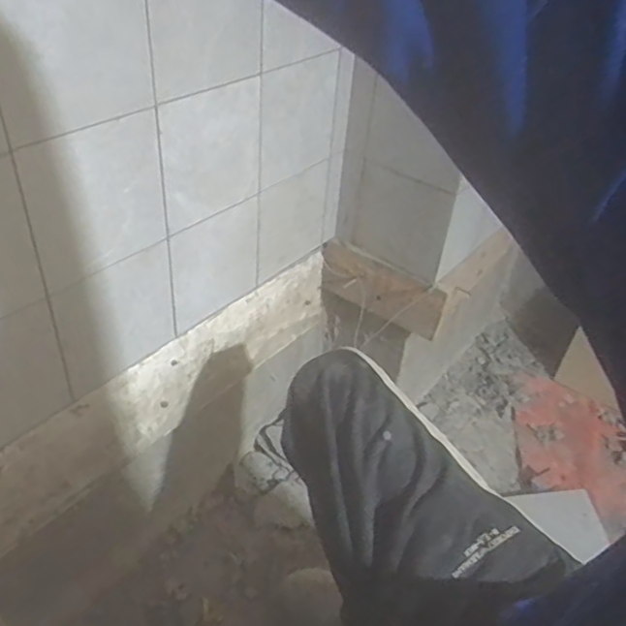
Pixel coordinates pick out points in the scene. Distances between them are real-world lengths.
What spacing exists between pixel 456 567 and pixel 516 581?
0.176ft

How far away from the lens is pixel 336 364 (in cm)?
66.9

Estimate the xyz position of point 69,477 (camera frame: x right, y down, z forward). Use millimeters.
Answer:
(-282, 190, 706)

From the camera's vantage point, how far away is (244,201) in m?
0.735

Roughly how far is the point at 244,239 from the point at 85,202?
244 millimetres

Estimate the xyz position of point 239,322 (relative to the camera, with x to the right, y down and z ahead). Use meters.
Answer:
(-0.101, 0.013, 0.842)

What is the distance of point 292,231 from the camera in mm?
842

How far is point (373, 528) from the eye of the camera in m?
0.607

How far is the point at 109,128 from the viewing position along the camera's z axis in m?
0.549

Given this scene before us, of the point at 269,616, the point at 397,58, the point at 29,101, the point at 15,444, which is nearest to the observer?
the point at 397,58

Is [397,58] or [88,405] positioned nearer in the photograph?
[397,58]

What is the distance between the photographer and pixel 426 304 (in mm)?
880

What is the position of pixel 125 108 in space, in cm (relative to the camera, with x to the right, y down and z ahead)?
(-16.9, -18.5, 55.2)

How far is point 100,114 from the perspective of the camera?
1.756ft

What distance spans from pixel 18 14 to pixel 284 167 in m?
0.365

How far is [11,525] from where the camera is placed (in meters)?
0.665

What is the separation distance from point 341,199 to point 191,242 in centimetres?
27.2

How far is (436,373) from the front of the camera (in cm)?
117.9

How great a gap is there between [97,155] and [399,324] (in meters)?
0.530

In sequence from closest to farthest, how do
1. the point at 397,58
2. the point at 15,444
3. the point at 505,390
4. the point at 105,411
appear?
the point at 397,58 → the point at 15,444 → the point at 105,411 → the point at 505,390

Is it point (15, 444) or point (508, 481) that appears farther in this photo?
point (508, 481)

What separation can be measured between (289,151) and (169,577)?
0.634m

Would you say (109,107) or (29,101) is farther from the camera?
(109,107)
